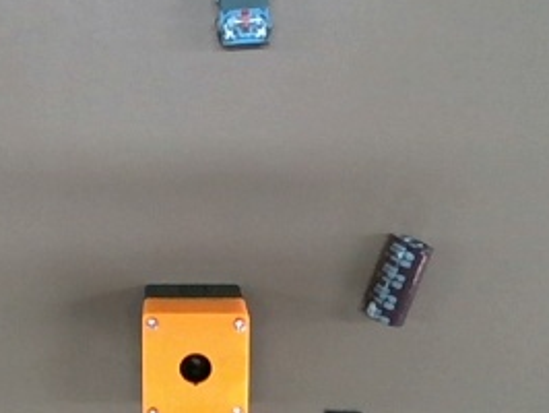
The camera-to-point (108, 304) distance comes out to 23 inches.
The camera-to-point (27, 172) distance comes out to 22 inches.
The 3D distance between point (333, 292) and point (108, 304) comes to 7 inches.
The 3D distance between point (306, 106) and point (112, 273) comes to 7 inches.
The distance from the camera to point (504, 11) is 23 inches.
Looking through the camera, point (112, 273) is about 23 inches away.
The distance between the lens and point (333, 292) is 24 inches.
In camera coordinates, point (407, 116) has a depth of 23 inches.
